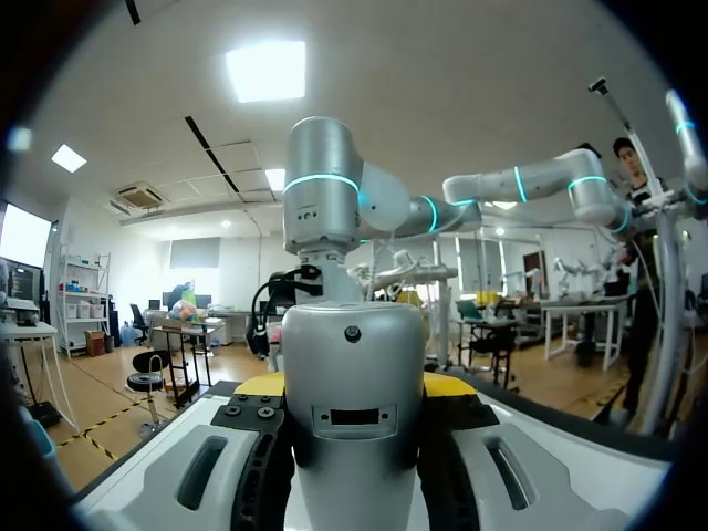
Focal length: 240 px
[request] What's the difference between how far point (226,259) is and how far the probe at (354,388) is from the camera (metres)?
[reply] 4.37
[request] Point (271,246) and point (227,147): which one is nearer to the camera?
[reply] point (227,147)
[request] Taking 5 m as the threshold, is point (531,358) beyond it from the camera? Answer yes or no.
[reply] no
[request] Okay, point (220,188) versus point (471,219): which one's closer to the camera?
[reply] point (471,219)
[request] How far away does point (548,264) sit from the point where this was shot (metres)?
[reply] 4.33
[request] Report the point-to-point distance between point (548,264) and the probe at (354,388). In metres, please.
[reply] 6.26
[request] What is the Euclidean distance between point (271,246) and point (226,259) (metres)?
[reply] 1.06
